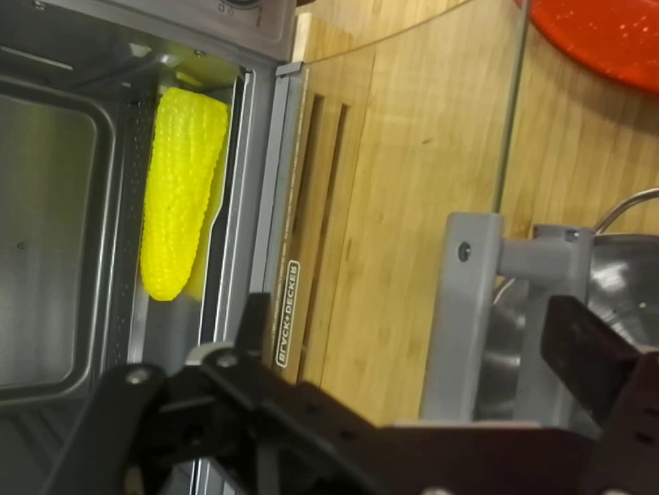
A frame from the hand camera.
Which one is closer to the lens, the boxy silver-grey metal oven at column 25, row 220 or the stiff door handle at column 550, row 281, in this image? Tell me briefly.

The nearer one is the stiff door handle.

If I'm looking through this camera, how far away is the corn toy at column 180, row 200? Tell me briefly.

Roughly 359 millimetres from the viewpoint.

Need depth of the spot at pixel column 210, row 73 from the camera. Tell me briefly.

That's 333 millimetres.

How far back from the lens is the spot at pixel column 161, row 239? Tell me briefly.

369 millimetres.

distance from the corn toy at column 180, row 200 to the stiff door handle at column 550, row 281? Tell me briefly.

Roughly 258 millimetres.

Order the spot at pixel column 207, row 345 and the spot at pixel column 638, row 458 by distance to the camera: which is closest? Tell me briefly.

Should be the spot at pixel column 638, row 458.

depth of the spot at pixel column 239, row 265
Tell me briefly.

The camera is 332 millimetres from the spot at pixel column 239, row 265.

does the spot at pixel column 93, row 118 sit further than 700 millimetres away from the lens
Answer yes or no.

No.

